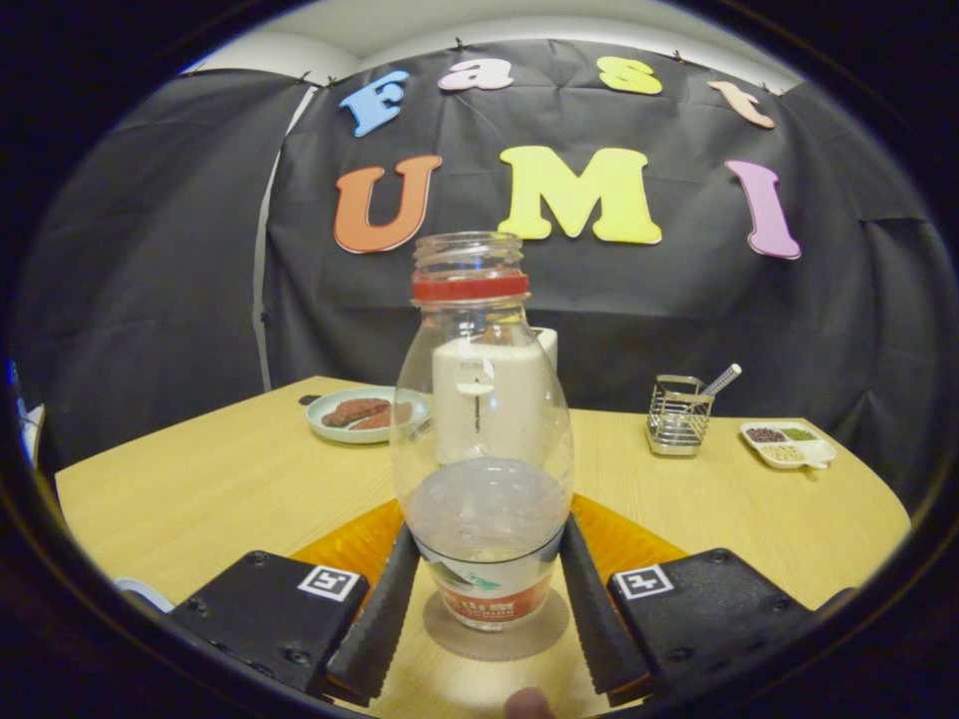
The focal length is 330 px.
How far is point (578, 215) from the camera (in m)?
0.57
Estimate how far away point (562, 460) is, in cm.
10.1
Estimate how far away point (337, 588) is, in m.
0.06
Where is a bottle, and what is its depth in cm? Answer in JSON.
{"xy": [480, 450], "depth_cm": 9.0}
